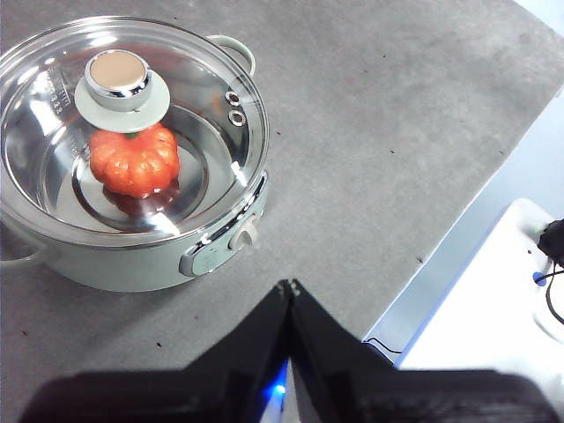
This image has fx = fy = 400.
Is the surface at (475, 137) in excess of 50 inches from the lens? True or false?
false
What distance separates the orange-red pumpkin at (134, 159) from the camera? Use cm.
35.0 centimetres
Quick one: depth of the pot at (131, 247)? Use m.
0.310 metres
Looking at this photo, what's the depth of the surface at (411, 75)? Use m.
0.646 metres
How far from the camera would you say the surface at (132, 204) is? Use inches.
16.3 inches
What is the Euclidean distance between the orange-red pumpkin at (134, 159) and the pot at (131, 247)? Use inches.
3.3 inches
